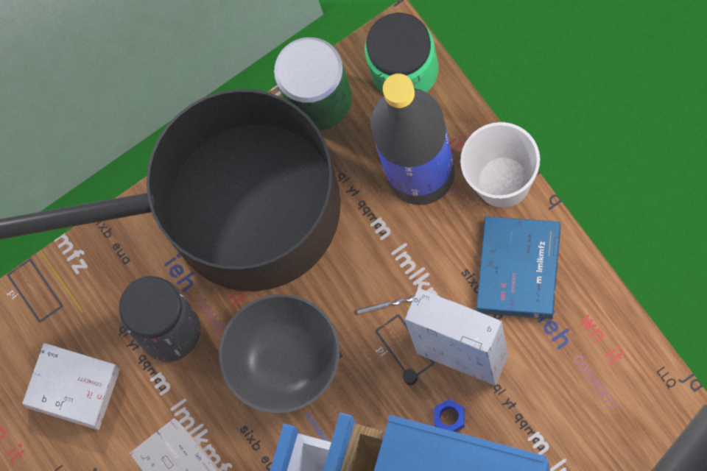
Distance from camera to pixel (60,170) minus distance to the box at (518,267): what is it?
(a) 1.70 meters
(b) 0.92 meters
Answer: b
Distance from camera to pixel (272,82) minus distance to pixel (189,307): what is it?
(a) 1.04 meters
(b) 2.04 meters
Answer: a
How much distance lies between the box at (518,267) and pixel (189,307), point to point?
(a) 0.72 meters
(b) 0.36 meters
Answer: b
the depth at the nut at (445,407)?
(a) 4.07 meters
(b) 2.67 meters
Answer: b
